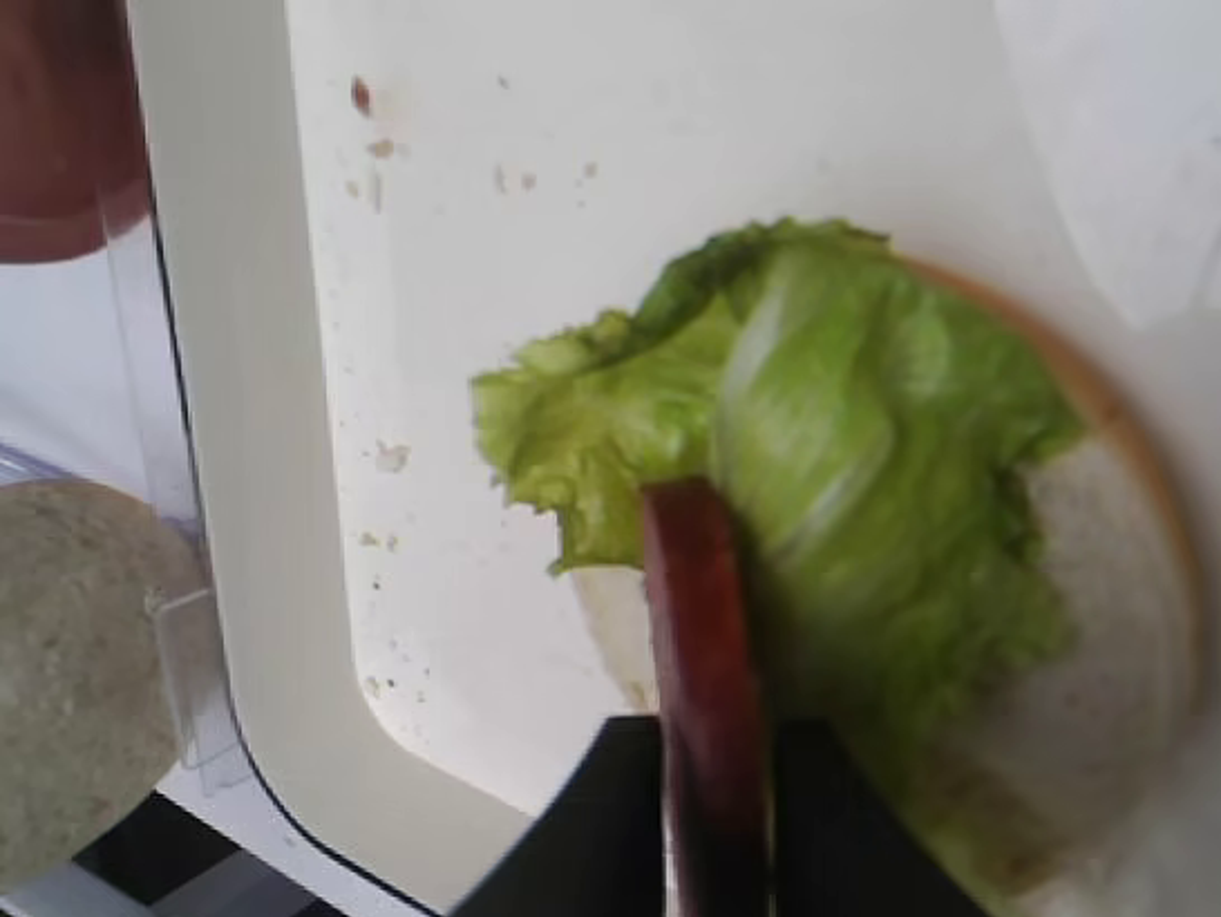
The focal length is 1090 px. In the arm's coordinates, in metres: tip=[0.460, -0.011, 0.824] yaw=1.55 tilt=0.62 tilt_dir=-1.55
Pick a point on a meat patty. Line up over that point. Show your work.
Meat patty: pixel (710, 716)
Spot straight below the gripper: (918, 624)
Offset right in the picture ≈ 0.005 m, after correcting for the viewing angle (in raw pixels, the point is left of the landing spot)
Offset up in the picture ≈ 0.018 m, after correcting for the viewing angle (in raw pixels, the point is below the landing spot)
Picture right, in the arm's axes = (cos(yaw), sin(yaw)) = (cos(1.55), sin(1.55)) = (0.021, 1.000)
Picture up, in the arm's axes = (-sin(yaw), cos(yaw)) = (-1.000, 0.021)
Move = offset right · picture right + offset up · picture up = 0.005 · (0.021, 1.000) + 0.018 · (-1.000, 0.021) = (-0.018, 0.005) m
New position = tip + move = (0.460, -0.011) + (-0.018, 0.005) = (0.442, -0.006) m
Length of the move = √((-0.018)² + 0.005²) = 0.019 m
Lined up to begin with (within 0.02 m)? 0.019 < 0.02, so yes
